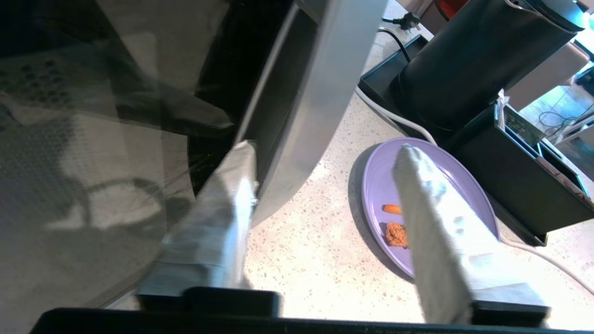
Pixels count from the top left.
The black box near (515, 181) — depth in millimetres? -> The black box near (515, 181) sits about 397 mm away.
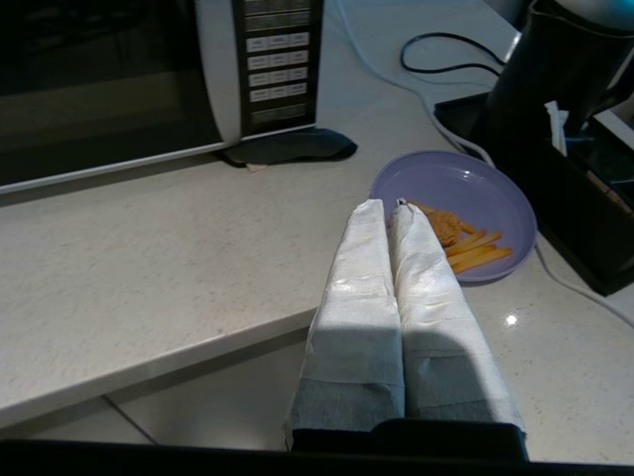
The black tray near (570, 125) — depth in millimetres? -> The black tray near (570, 125) sits about 494 mm away.
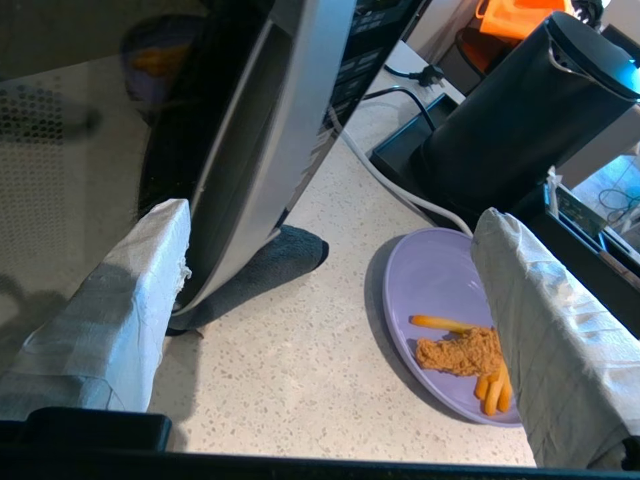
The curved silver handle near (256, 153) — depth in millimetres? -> The curved silver handle near (256, 153) sits about 142 mm away.
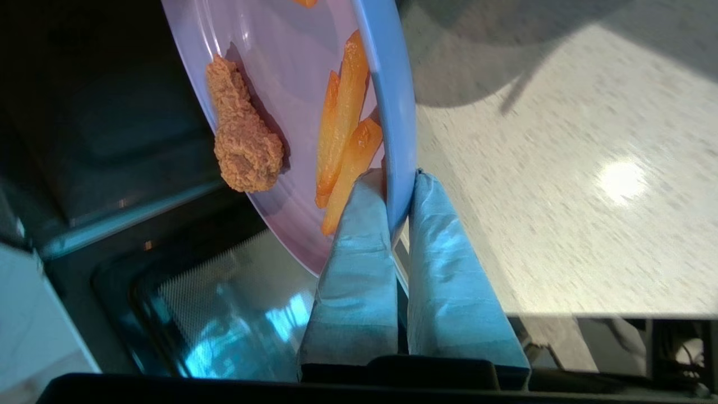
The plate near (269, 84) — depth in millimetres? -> The plate near (269, 84) sits about 201 mm away.
